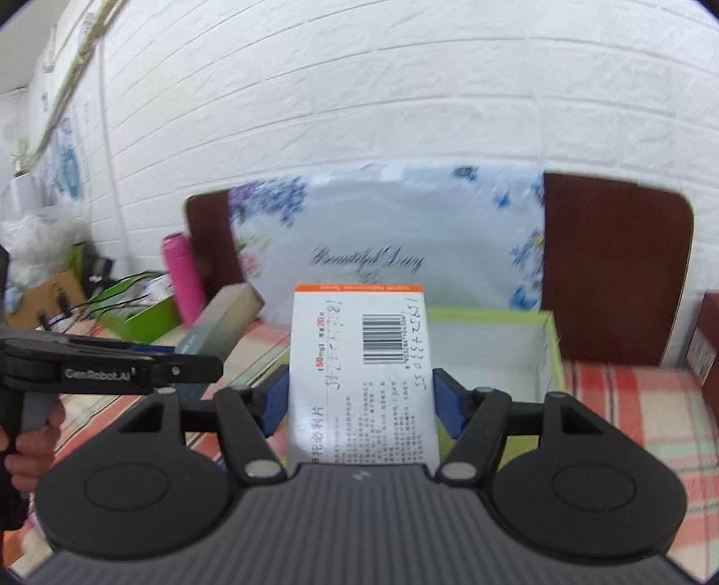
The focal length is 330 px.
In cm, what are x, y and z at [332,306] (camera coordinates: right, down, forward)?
(-1.3, 0.6, 15.0)

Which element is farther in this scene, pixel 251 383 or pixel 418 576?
pixel 251 383

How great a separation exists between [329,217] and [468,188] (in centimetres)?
19.6

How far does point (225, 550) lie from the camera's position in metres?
0.03

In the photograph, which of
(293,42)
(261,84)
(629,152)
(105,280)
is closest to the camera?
(629,152)

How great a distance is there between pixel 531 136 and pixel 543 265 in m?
0.16

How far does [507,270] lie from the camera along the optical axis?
38.2 centimetres

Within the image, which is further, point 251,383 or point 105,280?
point 105,280

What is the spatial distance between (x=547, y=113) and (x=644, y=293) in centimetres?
25.0

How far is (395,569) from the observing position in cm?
3.4

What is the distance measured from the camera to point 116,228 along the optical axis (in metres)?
0.82

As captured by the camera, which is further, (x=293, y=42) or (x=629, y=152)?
(x=293, y=42)

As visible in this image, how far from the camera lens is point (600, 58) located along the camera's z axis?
236 millimetres

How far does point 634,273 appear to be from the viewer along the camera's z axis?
0.30m

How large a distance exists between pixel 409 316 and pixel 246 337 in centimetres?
47.8

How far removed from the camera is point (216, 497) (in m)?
0.04

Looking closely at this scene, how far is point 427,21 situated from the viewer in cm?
30.6

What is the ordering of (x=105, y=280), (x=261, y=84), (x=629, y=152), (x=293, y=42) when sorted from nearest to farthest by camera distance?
1. (x=629, y=152)
2. (x=293, y=42)
3. (x=261, y=84)
4. (x=105, y=280)

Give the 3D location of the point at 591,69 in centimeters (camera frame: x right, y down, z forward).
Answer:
(26.6, -25.8, 25.0)

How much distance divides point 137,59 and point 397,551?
3.094 feet

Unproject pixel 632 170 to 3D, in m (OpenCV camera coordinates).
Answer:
(0.323, -0.146, 0.278)

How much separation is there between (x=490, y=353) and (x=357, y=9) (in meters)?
0.48

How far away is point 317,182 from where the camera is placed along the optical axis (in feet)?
1.47
